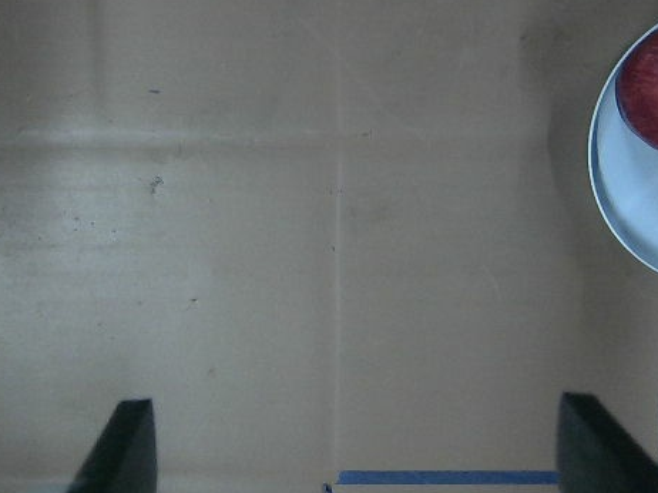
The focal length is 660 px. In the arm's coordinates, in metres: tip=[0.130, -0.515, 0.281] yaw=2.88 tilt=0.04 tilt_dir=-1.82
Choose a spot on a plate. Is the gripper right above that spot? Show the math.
Plate: at (634, 174)
Going straight down, the gripper lands at: (325, 237)
Error right in the image ≈ 0.200 m
Error up in the image ≈ 0.039 m
Image right, in the arm's axes = (cos(yaw), sin(yaw)) = (cos(2.88), sin(2.88)) = (-0.966, 0.259)
Image up, in the arm's axes = (-sin(yaw), cos(yaw)) = (-0.259, -0.966)
Move = error right · image right + error up · image up = 0.200 · (-0.966, 0.259) + 0.039 · (-0.259, -0.966) = (-0.203, 0.014) m
New position = tip + move = (0.130, -0.515) + (-0.203, 0.014) = (-0.073, -0.501) m
Distance to move = √((-0.203)² + 0.014²) = 0.203 m
Lined up (within 0.02 m)? 0.203 ≥ 0.02, so no
